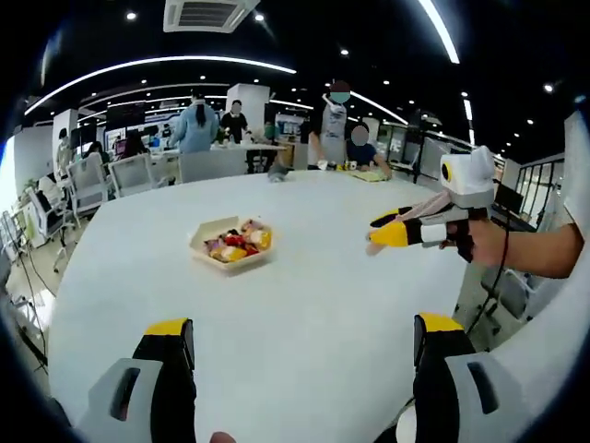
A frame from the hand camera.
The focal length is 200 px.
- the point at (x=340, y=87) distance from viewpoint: 127.7 centimeters.
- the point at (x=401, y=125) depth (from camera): 494.9 centimeters.
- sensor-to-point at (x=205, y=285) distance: 33.7 centimeters.
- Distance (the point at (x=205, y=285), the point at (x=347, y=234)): 41.6 centimeters.
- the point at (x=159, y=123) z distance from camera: 465.1 centimeters.
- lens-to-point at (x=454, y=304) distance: 32.8 centimeters.
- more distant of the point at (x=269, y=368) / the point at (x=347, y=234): The point at (x=347, y=234).
